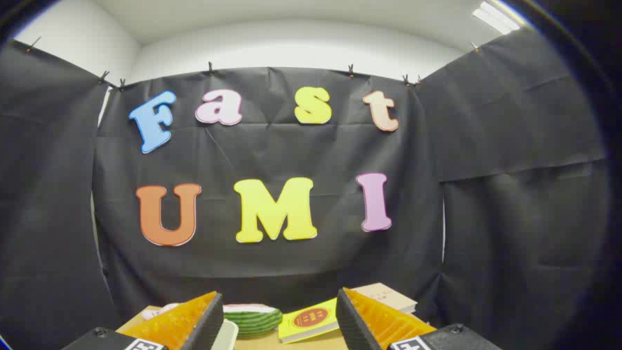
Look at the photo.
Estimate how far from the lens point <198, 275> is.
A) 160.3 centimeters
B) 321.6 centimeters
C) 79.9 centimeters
C)

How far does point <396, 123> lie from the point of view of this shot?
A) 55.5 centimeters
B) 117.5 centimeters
B)

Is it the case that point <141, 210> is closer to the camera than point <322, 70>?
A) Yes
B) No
A)

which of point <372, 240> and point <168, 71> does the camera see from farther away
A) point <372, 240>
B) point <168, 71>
B)

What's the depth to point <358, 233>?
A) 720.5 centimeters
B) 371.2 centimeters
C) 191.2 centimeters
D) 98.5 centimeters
D)

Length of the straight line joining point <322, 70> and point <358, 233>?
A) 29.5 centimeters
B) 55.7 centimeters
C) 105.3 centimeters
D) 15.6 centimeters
C)

